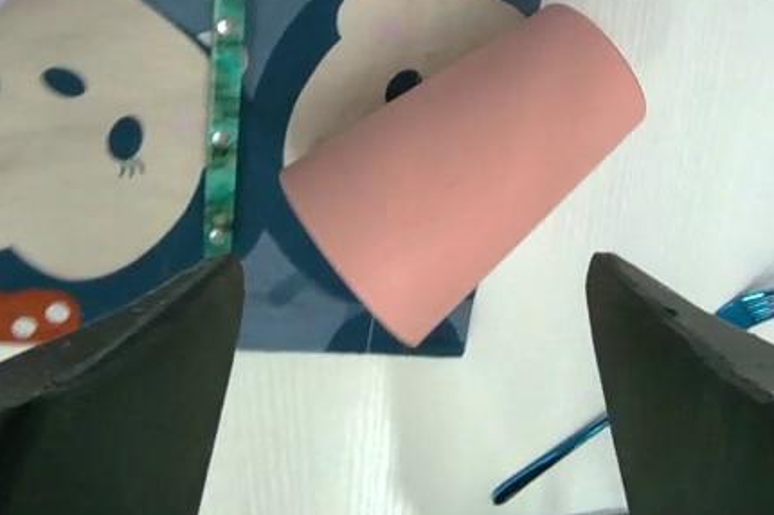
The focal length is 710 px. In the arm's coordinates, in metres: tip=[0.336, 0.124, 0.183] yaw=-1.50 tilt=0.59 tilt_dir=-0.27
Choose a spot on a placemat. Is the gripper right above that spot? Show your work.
Placemat: pixel (27, 170)
Spot straight below the gripper: (345, 120)
Gap right in the image ≈ -0.125 m
Gap up in the image ≈ -0.026 m
Image right, in the arm's axes = (cos(yaw), sin(yaw)) = (cos(-1.50), sin(-1.50)) = (0.071, -0.997)
Image up, in the arm's axes = (-sin(yaw), cos(yaw)) = (0.997, 0.071)
Move = gap right * image right + gap up * image up = -0.125 * (0.071, -0.997) + (-0.026) * (0.997, 0.071) = (-0.035, 0.123) m
New position = tip + move = (0.336, 0.124) + (-0.035, 0.123) = (0.301, 0.247) m
Length of the move = sqrt((-0.035)^2 + 0.123^2) = 0.128 m
Lined up (within 0.02 m)? 0.128 >= 0.02, so no
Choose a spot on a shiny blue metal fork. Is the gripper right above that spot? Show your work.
Shiny blue metal fork: pixel (760, 305)
Spot straight below the gripper: (345, 120)
Gap right in the image ≈ 0.233 m
Gap up in the image ≈ -0.130 m
Image right, in the arm's axes = (cos(yaw), sin(yaw)) = (cos(-1.50), sin(-1.50)) = (0.071, -0.997)
Image up, in the arm's axes = (-sin(yaw), cos(yaw)) = (0.997, 0.071)
Move = gap right * image right + gap up * image up = 0.233 * (0.071, -0.997) + (-0.130) * (0.997, 0.071) = (-0.113, -0.242) m
New position = tip + move = (0.336, 0.124) + (-0.113, -0.242) = (0.223, -0.118) m
Length of the move = sqrt((-0.113)^2 + (-0.242)^2) = 0.267 m
Lined up (within 0.02 m)? 0.267 >= 0.02, so no
